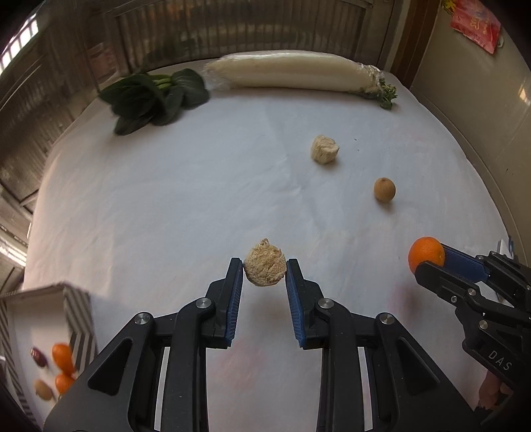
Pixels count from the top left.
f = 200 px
| width across the rough beige chunk (inches) | 1.0 |
| Distance (the long wrapped white radish near (292, 70), the small brown round fruit near (384, 189)) (inches) | 8.8 |
| depth reading for the rough beige chunk (inches) | 4.4 |
